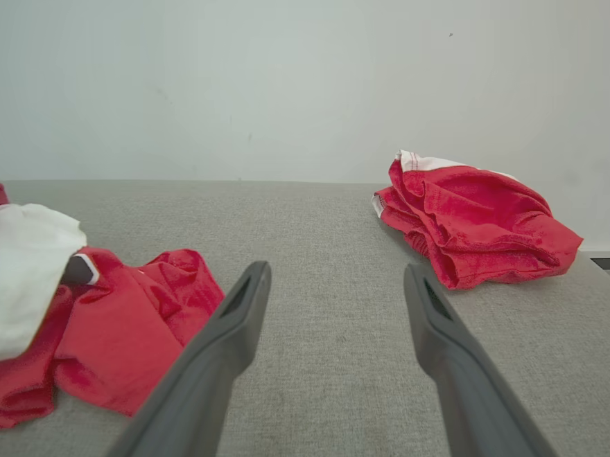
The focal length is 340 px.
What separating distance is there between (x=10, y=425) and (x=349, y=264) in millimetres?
222

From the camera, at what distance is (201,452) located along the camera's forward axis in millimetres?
65

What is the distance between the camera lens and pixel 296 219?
0.353m

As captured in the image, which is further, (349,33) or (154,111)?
(154,111)

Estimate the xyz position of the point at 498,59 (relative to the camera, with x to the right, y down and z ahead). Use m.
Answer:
(0.363, -0.321, 0.597)

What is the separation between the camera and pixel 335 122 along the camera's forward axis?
67.0 centimetres

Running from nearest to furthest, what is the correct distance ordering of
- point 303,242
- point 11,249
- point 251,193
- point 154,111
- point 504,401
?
point 504,401, point 11,249, point 303,242, point 251,193, point 154,111

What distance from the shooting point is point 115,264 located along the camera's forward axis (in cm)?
21.2

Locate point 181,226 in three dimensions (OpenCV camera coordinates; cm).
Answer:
(-11.5, -0.2, 33.2)

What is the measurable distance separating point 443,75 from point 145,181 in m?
0.545

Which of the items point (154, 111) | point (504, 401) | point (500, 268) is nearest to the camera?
point (504, 401)

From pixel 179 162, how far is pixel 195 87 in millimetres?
156

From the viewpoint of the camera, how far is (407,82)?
2.053 ft

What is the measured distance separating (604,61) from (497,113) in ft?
0.752

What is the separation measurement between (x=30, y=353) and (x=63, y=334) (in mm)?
15

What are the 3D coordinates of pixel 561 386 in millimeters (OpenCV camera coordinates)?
(159, 99, 194)

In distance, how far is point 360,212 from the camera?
375mm

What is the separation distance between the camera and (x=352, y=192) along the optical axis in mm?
433

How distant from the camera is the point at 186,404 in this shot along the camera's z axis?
66mm

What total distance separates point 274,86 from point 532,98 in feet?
1.680

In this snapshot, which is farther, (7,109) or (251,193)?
(7,109)

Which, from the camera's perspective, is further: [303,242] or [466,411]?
[303,242]

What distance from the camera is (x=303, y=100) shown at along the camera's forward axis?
65.1 cm
